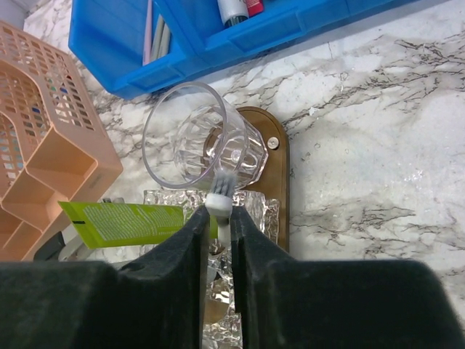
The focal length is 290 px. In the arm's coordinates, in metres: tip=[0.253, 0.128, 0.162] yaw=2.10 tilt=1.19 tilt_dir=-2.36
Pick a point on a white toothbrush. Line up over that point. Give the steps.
White toothbrush: pixel (219, 203)
Where the gripper would land: (308, 225)
Gap right in the picture: about 0.010 m, after correcting for the viewing angle (in raw pixels, the point is left of the landing spot)
Gap up in the picture: about 0.002 m
Picture right, in the arm's axes = (cos(yaw), sin(yaw)) = (cos(2.10), sin(2.10)) = (-0.505, 0.863)
Picture up, in the arm's axes = (-sin(yaw), cos(yaw)) = (-0.863, -0.505)
Move = gap right * picture right + gap up * picture up = 0.010 * (-0.505, 0.863) + 0.002 * (-0.863, -0.505) = (-0.007, 0.008) m
Target = tip + move = (0.253, 0.128) + (-0.007, 0.008) = (0.246, 0.136) m
Distance to move = sqrt((-0.007)^2 + 0.008^2) = 0.011 m
Lined up before the move (within 0.02 m)? 0.011 < 0.02, so yes
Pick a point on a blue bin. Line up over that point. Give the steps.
Blue bin: pixel (107, 27)
Where the gripper would land: (308, 225)
Gap right in the picture: about -0.228 m
Gap up in the picture: about 0.269 m
Picture right, in the arm's axes = (cos(yaw), sin(yaw)) = (cos(2.10), sin(2.10)) = (-0.505, 0.863)
Picture up, in the arm's axes = (-sin(yaw), cos(yaw)) = (-0.863, -0.505)
Move = gap right * picture right + gap up * picture up = -0.228 * (-0.505, 0.863) + 0.269 * (-0.863, -0.505) = (-0.117, -0.333) m
Target = tip + move = (0.253, 0.128) + (-0.117, -0.333) = (0.136, -0.205) m
Distance to move = sqrt((-0.117)^2 + (-0.333)^2) = 0.353 m
Lined up before the move (within 0.02 m)? 0.353 >= 0.02, so no
